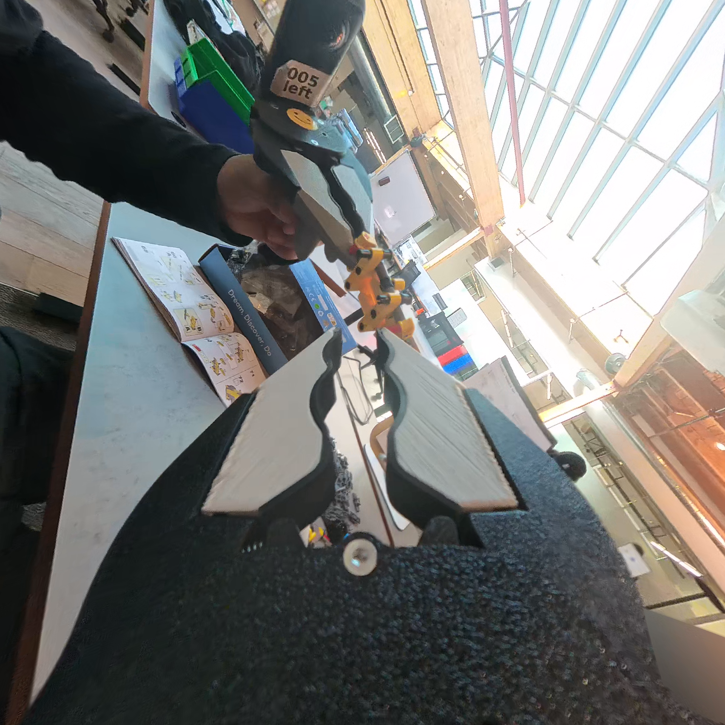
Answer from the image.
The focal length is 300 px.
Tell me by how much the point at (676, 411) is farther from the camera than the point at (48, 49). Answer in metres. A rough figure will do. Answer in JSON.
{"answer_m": 4.58}
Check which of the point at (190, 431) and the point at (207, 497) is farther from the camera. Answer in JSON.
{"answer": "point at (190, 431)"}
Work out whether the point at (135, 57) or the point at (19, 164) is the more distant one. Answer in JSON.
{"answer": "point at (135, 57)"}
